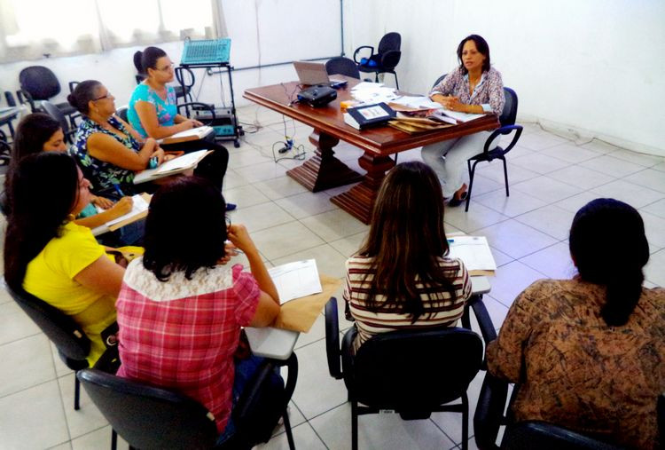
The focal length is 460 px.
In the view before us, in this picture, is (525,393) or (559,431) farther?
(525,393)

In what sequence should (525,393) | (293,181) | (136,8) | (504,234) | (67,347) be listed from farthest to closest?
1. (136,8)
2. (293,181)
3. (504,234)
4. (67,347)
5. (525,393)

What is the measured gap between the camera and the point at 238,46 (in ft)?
20.3

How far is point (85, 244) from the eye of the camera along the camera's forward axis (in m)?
1.42

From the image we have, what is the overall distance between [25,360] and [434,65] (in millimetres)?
5629

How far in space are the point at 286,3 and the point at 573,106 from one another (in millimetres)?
3922

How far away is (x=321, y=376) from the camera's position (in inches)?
79.8

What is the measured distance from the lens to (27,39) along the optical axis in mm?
4945

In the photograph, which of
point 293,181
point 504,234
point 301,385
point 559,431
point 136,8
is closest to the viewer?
point 559,431

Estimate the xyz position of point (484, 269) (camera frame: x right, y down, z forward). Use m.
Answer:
(0.53, 0.15, 1.59)

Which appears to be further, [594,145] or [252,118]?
[252,118]

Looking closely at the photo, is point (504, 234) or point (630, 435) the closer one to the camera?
point (630, 435)

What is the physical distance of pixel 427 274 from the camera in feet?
4.19

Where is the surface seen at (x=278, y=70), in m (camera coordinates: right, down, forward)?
(-0.77, -2.22, 6.62)

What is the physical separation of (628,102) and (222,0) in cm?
478

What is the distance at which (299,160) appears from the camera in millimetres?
4469

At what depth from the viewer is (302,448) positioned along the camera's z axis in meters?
1.72

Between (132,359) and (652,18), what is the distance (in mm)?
4900

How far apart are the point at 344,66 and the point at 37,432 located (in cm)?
397

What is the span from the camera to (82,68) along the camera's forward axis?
17.5ft

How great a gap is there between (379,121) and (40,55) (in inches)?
168

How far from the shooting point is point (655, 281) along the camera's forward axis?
8.49ft

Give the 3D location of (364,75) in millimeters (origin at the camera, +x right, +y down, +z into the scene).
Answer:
(500, -2300, 7090)
